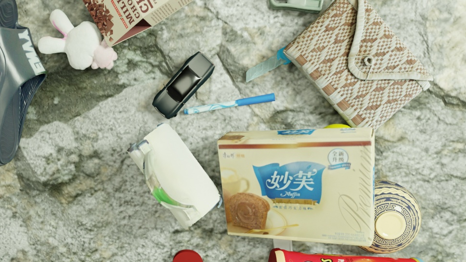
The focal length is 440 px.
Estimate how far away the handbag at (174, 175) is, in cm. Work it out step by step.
Edges: (144, 136), (203, 216)
Real size ~ 14.2 cm
Size in the image = sqrt((203 - 144)**2 + (216 - 136)**2) = 99 px
Depth = focal length * real size / size in the image = 440 * 14.2 / 99 = 63.1 cm
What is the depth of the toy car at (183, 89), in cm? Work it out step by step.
Edges: (207, 57), (159, 112)
Real size ~ 11.2 cm
Size in the image = sqrt((207 - 159)**2 + (112 - 57)**2) = 73 px
Depth = focal length * real size / size in the image = 440 * 11.2 / 73 = 67.5 cm
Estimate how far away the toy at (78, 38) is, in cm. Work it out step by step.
Edges: (43, 37), (112, 67)
Real size ~ 11.9 cm
Size in the image = sqrt((112 - 43)**2 + (67 - 37)**2) = 75 px
Depth = focal length * real size / size in the image = 440 * 11.9 / 75 = 69.8 cm
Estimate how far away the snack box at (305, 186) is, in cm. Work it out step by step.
Edges: (221, 186), (374, 186)
Real size ~ 21.8 cm
Size in the image = 374 - 221 = 153 px
Depth = focal length * real size / size in the image = 440 * 21.8 / 153 = 62.7 cm
